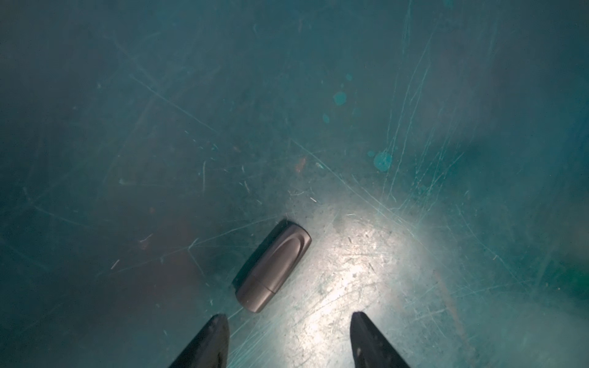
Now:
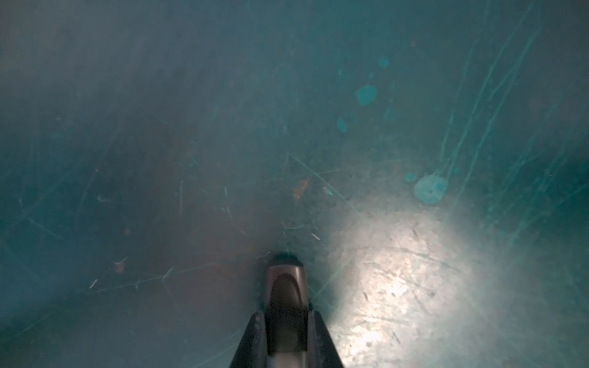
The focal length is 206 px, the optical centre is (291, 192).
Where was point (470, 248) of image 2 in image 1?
[408, 198]
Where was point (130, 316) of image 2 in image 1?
[154, 289]
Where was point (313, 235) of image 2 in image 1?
[311, 198]
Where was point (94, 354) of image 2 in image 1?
[112, 335]
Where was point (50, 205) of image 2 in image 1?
[63, 192]
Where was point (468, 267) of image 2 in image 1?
[408, 211]
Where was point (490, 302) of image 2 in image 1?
[422, 232]
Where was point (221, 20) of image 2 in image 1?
[235, 39]
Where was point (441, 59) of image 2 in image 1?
[382, 79]
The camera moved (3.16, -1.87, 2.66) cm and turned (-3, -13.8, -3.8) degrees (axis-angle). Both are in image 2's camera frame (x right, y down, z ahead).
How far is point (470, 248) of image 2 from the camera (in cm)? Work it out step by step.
Match in image 1: (408, 198)
Lens distortion: small
With the camera's turn undone = (408, 198) rotated by (3, 13.8, 3.8) degrees = (485, 198)
Parallax in y = 198 - 248 = -50 px
Pixels from centre = 198 - 192 = 6 px
Depth = (focal length * move down - pixels from centre * move ahead) / parallax = (206 * (-1.87) - 6 * 2.66) / (-50) = (-385.22 - 15.96) / (-50) = -401.18 / (-50) = 8.0 cm
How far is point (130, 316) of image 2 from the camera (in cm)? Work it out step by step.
Match in image 1: (154, 289)
Lens distortion: small, but non-square pixels can throw off triangulation
Depth ≈ 10.2 cm
